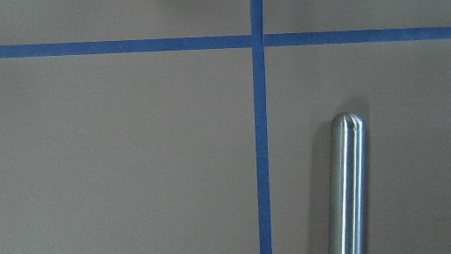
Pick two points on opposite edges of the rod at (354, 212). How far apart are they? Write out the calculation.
True span: about 3.0 cm
Endpoints: (331, 212), (367, 213)
Apparent span = sqrt((367 - 331)^2 + (213 - 212)^2) = 36 px
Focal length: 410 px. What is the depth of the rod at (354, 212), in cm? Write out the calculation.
Distance from the camera = focal length * true span / apparent span = 410 * 3.0 / 36 = 34.2 cm
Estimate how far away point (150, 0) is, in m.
0.325
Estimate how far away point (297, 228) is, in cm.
33.1
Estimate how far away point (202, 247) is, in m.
0.332
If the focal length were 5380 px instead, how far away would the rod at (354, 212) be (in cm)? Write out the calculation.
Distance from the camera = focal length * true span / apparent span = 5380 * 3.0 / 36 = 448.3 cm
